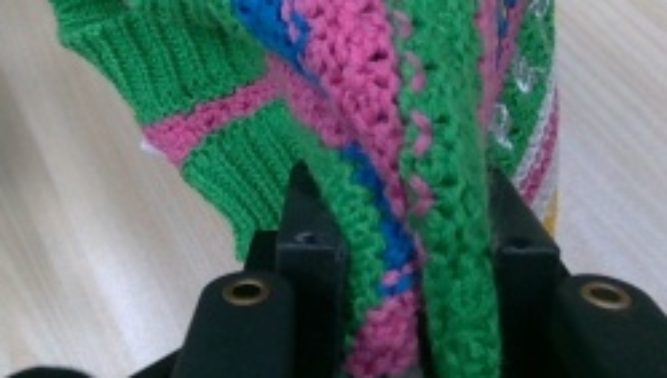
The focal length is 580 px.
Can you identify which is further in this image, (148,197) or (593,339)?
(148,197)

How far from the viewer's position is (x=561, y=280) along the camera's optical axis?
7.4 cm

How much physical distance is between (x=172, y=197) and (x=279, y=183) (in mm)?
131

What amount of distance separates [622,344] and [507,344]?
18mm

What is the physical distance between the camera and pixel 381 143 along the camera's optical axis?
77 millimetres

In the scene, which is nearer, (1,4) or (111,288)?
(111,288)

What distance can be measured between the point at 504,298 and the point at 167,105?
7.2cm

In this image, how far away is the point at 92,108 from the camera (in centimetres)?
25.4

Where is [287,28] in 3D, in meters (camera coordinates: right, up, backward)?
(-0.006, 0.023, -0.080)

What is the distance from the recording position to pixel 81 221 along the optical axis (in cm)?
23.5

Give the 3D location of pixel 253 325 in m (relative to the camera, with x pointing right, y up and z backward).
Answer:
(-0.009, -0.015, -0.065)

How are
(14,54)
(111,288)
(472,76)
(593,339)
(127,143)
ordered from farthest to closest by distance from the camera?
1. (14,54)
2. (127,143)
3. (111,288)
4. (472,76)
5. (593,339)

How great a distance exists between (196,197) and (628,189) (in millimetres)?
159

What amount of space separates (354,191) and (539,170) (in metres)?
0.056

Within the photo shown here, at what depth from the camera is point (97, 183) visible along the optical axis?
24.0 cm

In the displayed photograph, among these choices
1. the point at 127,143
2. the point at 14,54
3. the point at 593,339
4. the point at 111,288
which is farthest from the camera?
the point at 14,54

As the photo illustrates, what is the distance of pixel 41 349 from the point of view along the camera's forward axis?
0.218m

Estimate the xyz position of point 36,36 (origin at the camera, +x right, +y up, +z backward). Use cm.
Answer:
(-14.3, 7.4, -27.6)

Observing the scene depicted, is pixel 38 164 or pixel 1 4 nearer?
pixel 38 164

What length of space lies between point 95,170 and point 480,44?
19.8cm

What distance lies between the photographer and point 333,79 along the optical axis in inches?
3.07

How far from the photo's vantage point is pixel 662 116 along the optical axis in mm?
209

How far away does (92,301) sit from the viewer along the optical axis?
0.221 metres
